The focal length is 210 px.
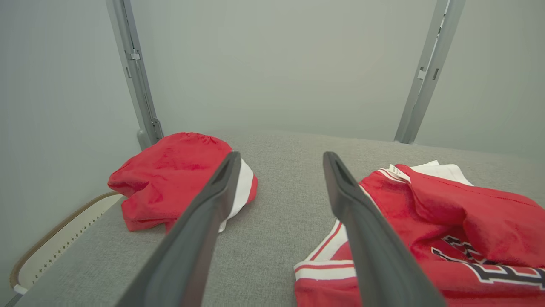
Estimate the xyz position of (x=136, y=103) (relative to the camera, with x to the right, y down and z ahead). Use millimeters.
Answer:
(-479, -155, 727)

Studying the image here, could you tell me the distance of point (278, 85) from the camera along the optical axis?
2.427 ft

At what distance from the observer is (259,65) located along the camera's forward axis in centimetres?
71.9

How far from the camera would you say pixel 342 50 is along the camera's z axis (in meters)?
0.66

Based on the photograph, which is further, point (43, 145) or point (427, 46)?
point (427, 46)

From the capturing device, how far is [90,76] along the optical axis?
0.54 metres

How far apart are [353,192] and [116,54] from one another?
0.79 metres

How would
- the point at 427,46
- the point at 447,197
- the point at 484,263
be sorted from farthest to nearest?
the point at 427,46 → the point at 447,197 → the point at 484,263

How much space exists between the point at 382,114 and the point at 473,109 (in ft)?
0.96

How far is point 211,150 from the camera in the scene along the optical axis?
1.188ft

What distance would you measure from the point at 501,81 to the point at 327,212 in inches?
31.40

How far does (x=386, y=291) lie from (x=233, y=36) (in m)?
0.77

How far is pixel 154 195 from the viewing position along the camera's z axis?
243mm

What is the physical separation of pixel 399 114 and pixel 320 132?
0.911ft

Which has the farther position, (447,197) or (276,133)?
(276,133)

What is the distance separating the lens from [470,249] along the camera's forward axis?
0.21 m

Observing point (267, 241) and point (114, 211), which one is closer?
point (267, 241)

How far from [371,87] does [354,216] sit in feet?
2.38

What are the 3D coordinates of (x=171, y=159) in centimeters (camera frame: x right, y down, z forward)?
(-15.6, 1.8, 32.2)

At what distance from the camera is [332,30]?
24.97 inches

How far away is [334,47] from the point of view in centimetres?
65.7

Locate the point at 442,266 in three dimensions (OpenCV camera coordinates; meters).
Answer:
(0.140, 0.097, 0.163)

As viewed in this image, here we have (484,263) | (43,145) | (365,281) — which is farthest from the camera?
(43,145)
